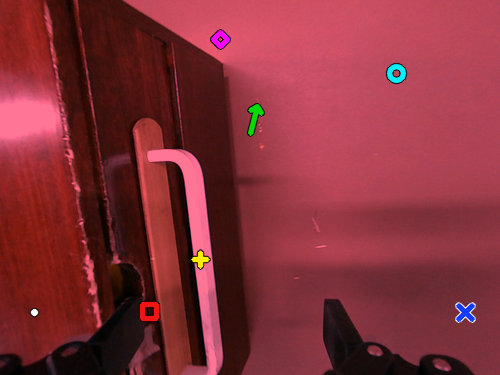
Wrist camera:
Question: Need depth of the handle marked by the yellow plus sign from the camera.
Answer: 19.2 cm

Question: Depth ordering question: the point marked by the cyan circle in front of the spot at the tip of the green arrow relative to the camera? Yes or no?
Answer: yes

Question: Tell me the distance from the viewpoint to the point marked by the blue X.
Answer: 29.7 cm

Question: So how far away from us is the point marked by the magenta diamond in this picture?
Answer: 32.9 cm

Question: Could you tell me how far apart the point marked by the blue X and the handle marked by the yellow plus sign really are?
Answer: 27.8 cm

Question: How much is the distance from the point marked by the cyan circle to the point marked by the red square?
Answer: 28.7 cm

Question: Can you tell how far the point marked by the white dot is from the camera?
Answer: 17.0 cm

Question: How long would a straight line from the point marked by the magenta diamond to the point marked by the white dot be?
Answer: 29.2 cm

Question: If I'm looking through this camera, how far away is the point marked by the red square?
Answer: 18.5 cm

